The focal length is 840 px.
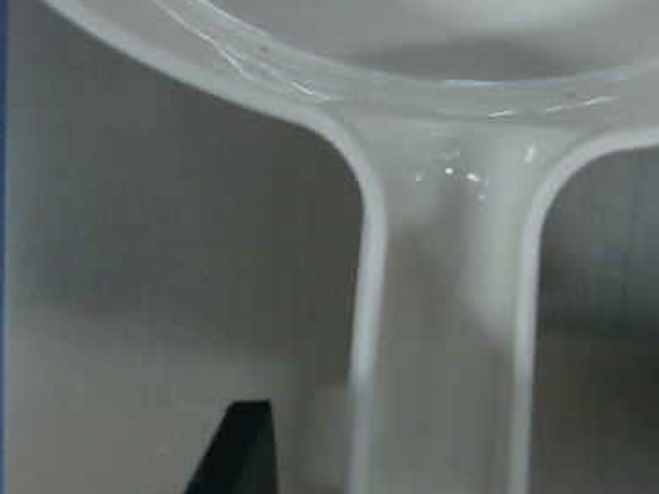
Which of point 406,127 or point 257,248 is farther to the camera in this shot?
point 257,248

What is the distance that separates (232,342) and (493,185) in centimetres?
9.1

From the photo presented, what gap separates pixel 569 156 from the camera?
0.474 ft

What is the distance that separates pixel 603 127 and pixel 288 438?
113 mm

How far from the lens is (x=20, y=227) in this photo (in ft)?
0.71

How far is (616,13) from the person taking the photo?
192 millimetres

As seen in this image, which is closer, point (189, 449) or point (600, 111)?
point (600, 111)

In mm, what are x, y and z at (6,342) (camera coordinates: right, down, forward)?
(-80, 24, 218)

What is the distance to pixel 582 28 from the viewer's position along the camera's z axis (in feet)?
0.64

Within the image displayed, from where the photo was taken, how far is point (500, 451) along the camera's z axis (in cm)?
15.8

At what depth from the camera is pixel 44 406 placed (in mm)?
218

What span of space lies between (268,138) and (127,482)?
94 mm

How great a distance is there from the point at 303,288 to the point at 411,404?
60 millimetres

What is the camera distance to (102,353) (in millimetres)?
217

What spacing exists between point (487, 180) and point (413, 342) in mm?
34

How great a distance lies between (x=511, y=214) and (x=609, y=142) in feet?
0.07

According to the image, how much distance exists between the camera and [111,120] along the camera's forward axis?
0.701ft

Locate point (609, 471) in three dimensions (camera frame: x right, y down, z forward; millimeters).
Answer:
(72, 58, 209)

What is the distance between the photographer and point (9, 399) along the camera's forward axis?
0.719ft

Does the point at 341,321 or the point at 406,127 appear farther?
the point at 341,321

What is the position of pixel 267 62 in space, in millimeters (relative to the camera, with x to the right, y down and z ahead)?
(-13, -38, 175)
